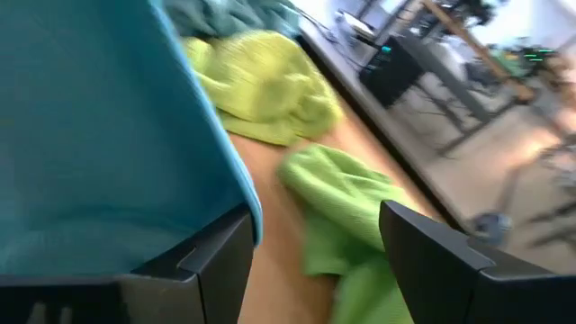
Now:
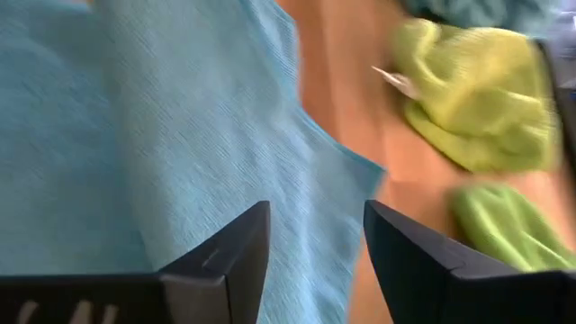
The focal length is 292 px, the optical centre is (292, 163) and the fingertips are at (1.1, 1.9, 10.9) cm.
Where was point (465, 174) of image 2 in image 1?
[282, 149]
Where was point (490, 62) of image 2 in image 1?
[264, 58]
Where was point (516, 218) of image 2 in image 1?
[325, 164]
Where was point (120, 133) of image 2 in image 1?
out of view
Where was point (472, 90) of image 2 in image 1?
[260, 83]
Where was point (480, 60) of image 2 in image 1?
[253, 59]
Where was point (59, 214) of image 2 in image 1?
out of view
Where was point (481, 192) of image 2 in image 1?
[295, 156]
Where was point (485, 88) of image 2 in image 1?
[271, 79]
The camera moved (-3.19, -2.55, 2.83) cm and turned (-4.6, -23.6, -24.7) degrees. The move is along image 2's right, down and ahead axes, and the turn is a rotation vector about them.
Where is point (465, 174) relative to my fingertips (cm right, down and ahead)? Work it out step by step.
In image 1: (282, 149)
Lens distortion: small
Corrected for the turn = (282, 149) rotated by (4.6, 23.6, 24.7) degrees = (417, 148)
Disparity in x = 417 − 465 = -48 px
Pixels from centre = 417 − 292 = 125 px
Depth = (focal length × move right − pixels from centre × move ahead) / disparity = (292 × (-3.19) − 125 × 2.83) / (-48) = (-931.48 − 353.75) / (-48) = -1285.23 / (-48) = 26.8 cm
Right of the camera ≈ 16.1 cm
Down from the camera ≈ 1.0 cm
From the fingertips = (right, down, depth) − fingertips = (16.1, 1.0, 26.8) − (1.1, 1.9, 10.9) = (15.0, -0.9, 15.9) cm
Between the fingers? no
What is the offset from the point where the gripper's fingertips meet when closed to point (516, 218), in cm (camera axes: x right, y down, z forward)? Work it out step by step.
In image 1: (325, 164)
Lens distortion: small
Corrected for the turn = (325, 164) rotated by (4.6, 23.6, 24.7) degrees = (458, 184)
Disparity in x = 458 − 516 = -58 px
Pixels from centre = 458 − 292 = 166 px
Depth = (focal length × move right − pixels from centre × move ahead) / disparity = (292 × (-3.19) − 166 × 2.83) / (-58) = (-931.48 − 469.78) / (-58) = -1401.26 / (-58) = 24.2 cm
Right of the camera ≈ 18.8 cm
Down from the camera ≈ 4.6 cm
From the fingertips = (right, down, depth) − fingertips = (18.8, 4.6, 24.2) − (1.1, 1.9, 10.9) = (17.7, 2.7, 13.3) cm
Between the fingers? no
